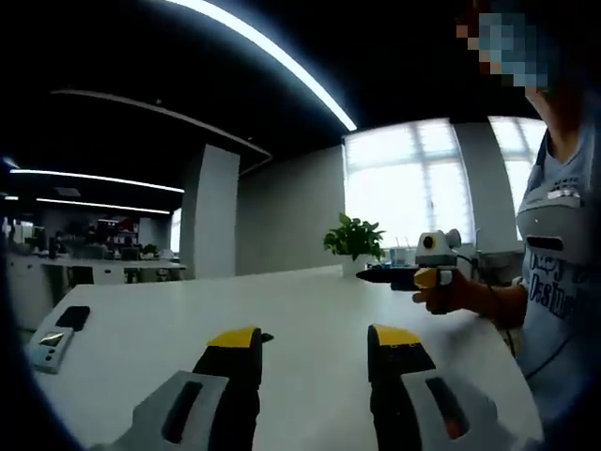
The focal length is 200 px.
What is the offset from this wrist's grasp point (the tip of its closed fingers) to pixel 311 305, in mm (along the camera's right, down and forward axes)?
(9, 141, 391)

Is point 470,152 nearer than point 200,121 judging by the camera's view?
Yes

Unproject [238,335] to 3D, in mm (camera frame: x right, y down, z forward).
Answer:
(-37, 53, 91)

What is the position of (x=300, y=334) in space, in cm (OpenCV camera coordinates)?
(-1.6, 17.6, 32.1)

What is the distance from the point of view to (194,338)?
264mm

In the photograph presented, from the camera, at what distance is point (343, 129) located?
2988mm

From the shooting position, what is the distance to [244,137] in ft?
9.786

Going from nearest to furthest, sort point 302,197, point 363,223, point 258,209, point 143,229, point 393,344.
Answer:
point 393,344
point 363,223
point 302,197
point 258,209
point 143,229

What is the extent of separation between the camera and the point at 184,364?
182 millimetres

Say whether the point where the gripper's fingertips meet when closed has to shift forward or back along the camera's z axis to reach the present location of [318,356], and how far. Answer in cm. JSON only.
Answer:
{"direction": "forward", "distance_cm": 11.8}

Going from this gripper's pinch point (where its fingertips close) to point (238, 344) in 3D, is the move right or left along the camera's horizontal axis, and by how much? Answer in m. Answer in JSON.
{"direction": "left", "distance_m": 0.032}

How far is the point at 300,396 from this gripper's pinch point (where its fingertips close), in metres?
0.118

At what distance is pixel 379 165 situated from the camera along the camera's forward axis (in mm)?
2651

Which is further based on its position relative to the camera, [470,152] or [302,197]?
[302,197]

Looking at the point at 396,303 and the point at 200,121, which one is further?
the point at 200,121

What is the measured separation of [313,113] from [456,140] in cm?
213.7

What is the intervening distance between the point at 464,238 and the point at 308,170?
101.58 inches

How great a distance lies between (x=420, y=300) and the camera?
31.5cm

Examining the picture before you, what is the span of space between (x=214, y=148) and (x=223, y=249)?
1905mm

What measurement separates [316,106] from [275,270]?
269.6 cm

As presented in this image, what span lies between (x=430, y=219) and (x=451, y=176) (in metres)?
0.677

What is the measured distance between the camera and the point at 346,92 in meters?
2.104

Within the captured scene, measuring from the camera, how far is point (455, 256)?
0.946ft

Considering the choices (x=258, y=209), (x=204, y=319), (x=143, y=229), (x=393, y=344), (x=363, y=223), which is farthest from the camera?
(x=143, y=229)

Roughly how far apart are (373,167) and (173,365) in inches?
118.17

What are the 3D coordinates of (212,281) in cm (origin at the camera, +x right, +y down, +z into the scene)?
(-47.9, 23.1, 89.3)

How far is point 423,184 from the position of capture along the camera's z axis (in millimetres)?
2287
